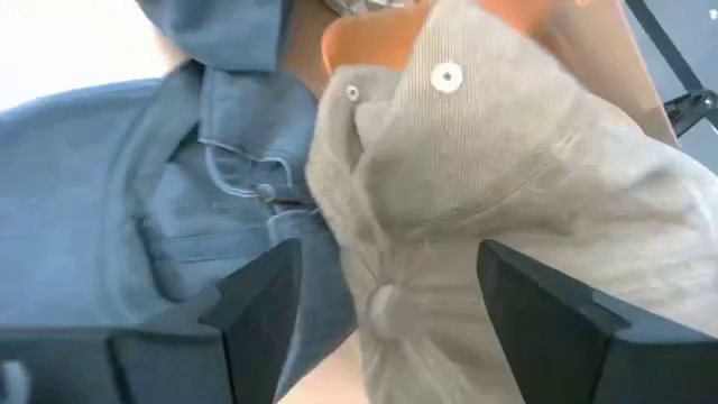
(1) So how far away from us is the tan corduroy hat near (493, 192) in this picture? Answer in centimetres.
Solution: 10.9 centimetres
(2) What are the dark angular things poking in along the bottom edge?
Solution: They are the jaws of the gripper.
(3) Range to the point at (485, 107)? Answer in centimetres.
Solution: 10.1 centimetres
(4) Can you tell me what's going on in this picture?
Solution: A gripper's two dark jaws reach toward a beige ribbed fabric item and a blue one lying side by side, with something orange behind them.
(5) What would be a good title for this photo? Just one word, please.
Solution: Fabrics
